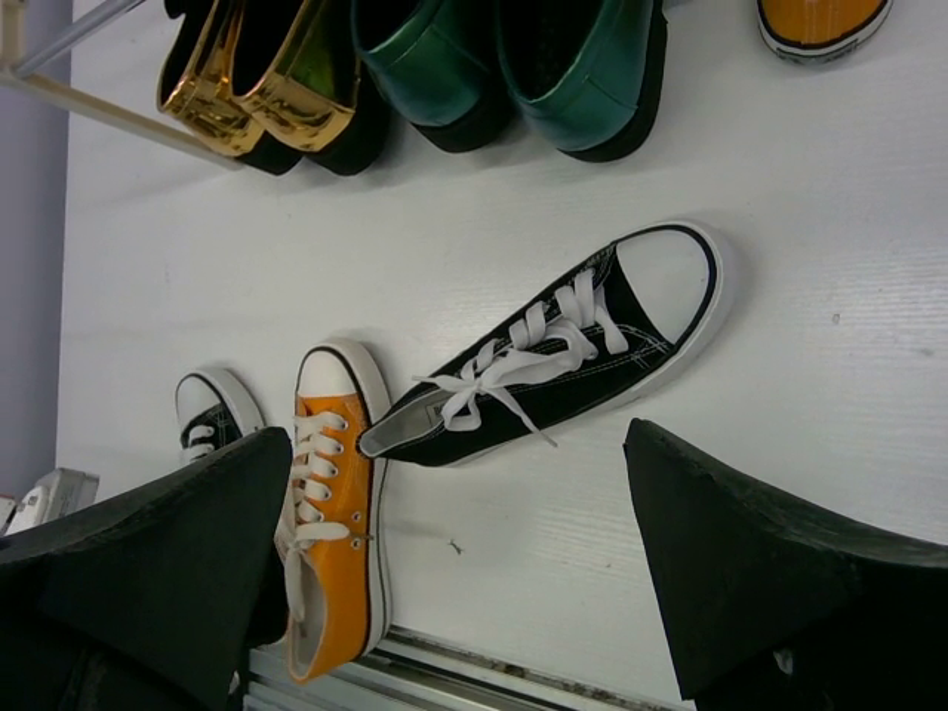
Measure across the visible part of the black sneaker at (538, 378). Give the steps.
Actual size ≈ 23.3 cm
Edge pixels: (415, 461), (726, 254)
Size in the image = √((726 - 415)² + (461 - 254)²) = 374 px
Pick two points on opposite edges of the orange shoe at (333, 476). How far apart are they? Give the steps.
Actual size ≈ 24.2 cm
Edge pixels: (333, 339), (333, 668)
Size in the image = 668 - 339 = 329 px
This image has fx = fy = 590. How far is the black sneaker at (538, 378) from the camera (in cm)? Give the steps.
Distance from the camera = focal length · actual size / size in the image = 590 · 23.3 / 374 = 36.8 cm
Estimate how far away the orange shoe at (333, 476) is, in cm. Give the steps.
Distance from the camera = focal length · actual size / size in the image = 590 · 24.2 / 329 = 43.4 cm
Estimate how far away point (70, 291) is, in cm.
70.6
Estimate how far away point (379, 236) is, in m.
0.478
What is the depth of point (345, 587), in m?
0.427
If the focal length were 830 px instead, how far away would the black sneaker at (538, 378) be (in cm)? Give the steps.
Distance from the camera = focal length · actual size / size in the image = 830 · 23.3 / 374 = 51.7 cm
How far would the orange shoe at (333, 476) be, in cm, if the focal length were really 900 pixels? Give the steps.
Distance from the camera = focal length · actual size / size in the image = 900 · 24.2 / 329 = 66.2 cm
